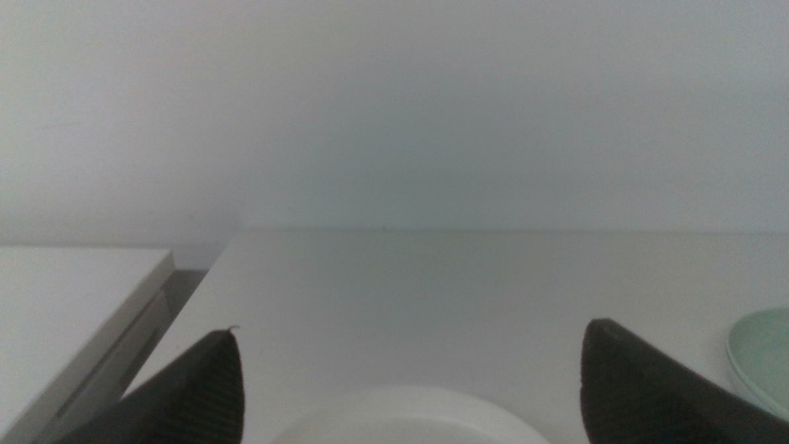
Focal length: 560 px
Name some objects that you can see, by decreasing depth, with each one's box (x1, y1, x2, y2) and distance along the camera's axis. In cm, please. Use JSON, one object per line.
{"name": "light green bowl", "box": [727, 308, 789, 421], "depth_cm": 45.1}
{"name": "white plate", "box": [272, 386, 547, 444], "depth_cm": 37.6}

